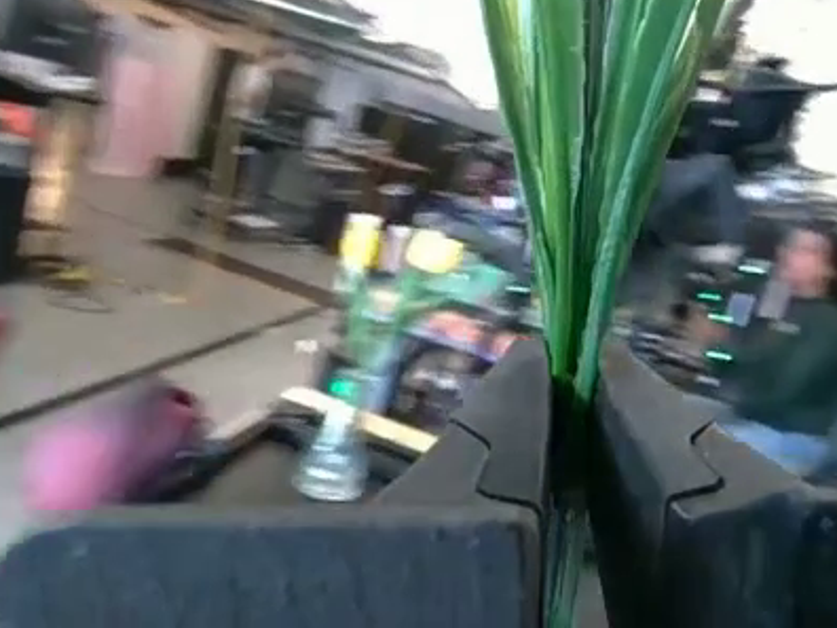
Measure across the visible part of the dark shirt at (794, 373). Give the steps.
Physical span ≈ 41.6 cm
Edges: (778, 427), (818, 300)
Span in pixels = √((818 − 778)² + (427 − 300)²) = 133 px
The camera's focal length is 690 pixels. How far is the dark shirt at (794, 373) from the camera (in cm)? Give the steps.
Depth = focal length × physical span / span in pixels = 690 × 41.6 / 133 = 215.8 cm
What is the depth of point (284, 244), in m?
5.558
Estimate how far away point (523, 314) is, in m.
2.040
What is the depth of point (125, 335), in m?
3.323
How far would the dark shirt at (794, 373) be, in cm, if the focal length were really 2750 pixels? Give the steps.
Depth = focal length × physical span / span in pixels = 2750 × 41.6 / 133 = 860.2 cm
